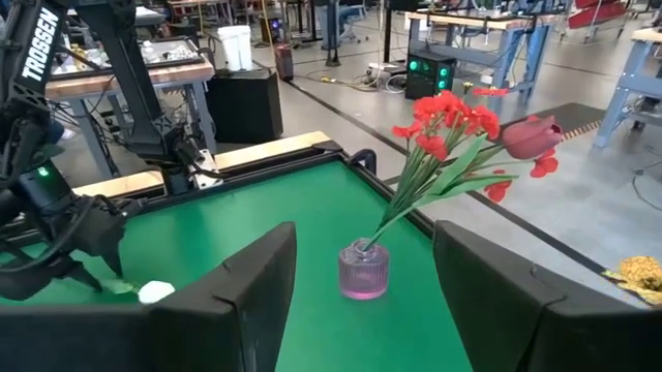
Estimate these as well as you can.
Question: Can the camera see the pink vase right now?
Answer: Yes.

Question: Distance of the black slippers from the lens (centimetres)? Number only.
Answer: Can't see any black slippers.

